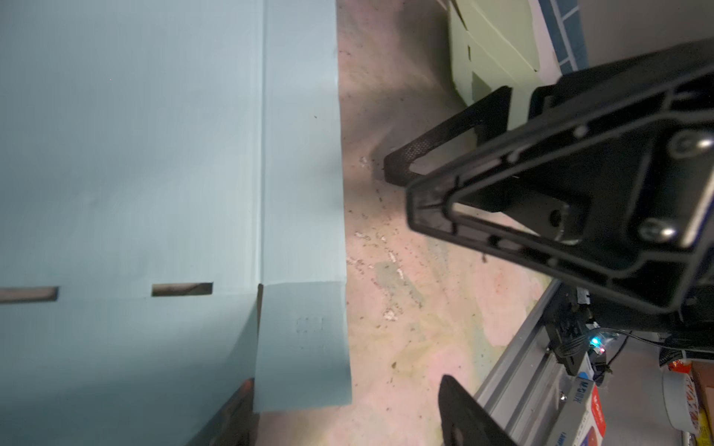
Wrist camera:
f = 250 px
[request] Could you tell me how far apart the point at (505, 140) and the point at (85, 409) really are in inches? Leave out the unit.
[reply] 6.2
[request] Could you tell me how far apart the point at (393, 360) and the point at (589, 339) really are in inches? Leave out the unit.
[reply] 11.8
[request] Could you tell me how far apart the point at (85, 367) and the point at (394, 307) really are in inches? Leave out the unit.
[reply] 5.7
